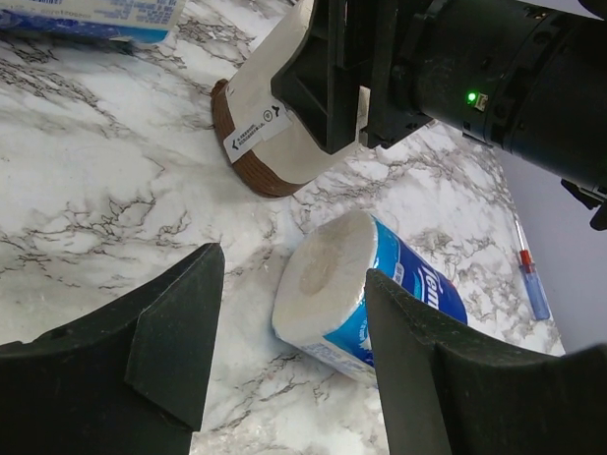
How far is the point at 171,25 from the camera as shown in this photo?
268 millimetres

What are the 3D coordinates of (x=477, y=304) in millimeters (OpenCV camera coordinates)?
(240, 106, 525)

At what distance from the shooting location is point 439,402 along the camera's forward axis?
6.4 cm

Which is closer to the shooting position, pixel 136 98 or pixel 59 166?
pixel 59 166

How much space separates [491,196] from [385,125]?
0.58 meters

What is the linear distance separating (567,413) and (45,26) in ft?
0.97

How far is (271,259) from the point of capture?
12.63 inches

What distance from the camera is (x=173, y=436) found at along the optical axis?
9.4 cm

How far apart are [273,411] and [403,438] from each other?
21.2 centimetres

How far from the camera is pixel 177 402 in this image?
9.7 centimetres

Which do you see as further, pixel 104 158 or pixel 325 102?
pixel 104 158

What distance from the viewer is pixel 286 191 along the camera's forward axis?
12.93 inches

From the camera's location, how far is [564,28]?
13.7 centimetres

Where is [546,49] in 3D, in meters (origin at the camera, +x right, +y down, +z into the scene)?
(0.088, -0.065, 0.138)

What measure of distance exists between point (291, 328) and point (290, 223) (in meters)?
0.11

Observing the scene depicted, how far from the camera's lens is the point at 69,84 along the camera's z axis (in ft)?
0.85

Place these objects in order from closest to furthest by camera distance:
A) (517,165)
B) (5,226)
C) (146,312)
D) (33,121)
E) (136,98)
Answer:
1. (146,312)
2. (5,226)
3. (33,121)
4. (136,98)
5. (517,165)

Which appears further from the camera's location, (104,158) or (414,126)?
(104,158)

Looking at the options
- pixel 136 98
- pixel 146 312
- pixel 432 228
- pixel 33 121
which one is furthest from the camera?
pixel 432 228

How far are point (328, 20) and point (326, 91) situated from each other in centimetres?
4.2

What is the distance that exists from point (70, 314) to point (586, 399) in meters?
0.24

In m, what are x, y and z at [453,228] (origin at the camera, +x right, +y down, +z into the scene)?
(0.215, 0.001, 0.550)

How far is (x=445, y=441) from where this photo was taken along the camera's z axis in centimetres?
6.7
